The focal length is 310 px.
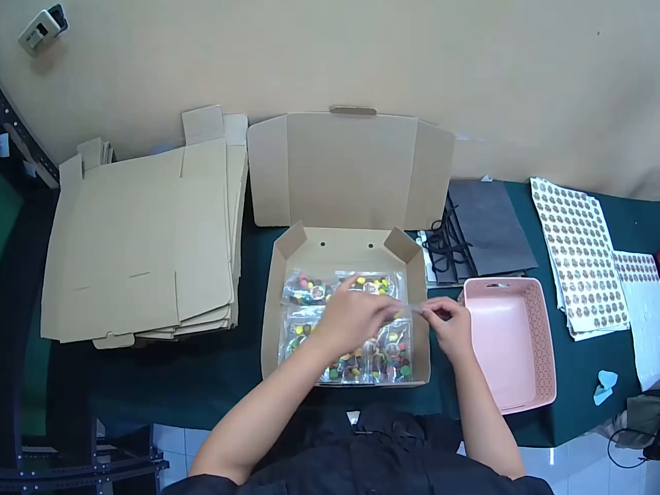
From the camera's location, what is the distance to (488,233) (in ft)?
2.476

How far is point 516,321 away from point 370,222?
0.465 meters

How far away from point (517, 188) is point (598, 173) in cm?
43.7

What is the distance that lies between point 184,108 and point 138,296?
429 mm

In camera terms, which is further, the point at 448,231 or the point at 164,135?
the point at 448,231

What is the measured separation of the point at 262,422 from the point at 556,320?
747 mm

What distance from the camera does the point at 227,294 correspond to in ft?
1.573

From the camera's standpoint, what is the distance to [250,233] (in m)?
0.747

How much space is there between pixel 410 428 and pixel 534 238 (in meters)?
0.657

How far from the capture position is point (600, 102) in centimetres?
72.8

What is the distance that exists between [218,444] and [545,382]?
71.0 centimetres

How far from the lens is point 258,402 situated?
1.164 ft

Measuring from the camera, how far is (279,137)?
2.239ft

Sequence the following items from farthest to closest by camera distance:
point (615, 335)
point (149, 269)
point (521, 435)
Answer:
point (615, 335), point (521, 435), point (149, 269)

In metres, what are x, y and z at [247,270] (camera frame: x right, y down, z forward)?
(-0.186, 0.051, 0.685)

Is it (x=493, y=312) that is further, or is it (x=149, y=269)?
(x=493, y=312)

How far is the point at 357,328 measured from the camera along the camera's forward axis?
1.306ft

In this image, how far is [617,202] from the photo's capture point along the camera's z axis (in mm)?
916

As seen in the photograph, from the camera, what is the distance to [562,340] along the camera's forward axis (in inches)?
24.41

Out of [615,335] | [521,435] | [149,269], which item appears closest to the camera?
[149,269]

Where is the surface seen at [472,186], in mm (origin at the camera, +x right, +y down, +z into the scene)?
(421, -184, 844)

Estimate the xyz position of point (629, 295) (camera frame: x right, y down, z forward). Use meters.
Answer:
(1.011, 0.157, 0.672)

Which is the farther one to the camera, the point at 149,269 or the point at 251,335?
the point at 251,335
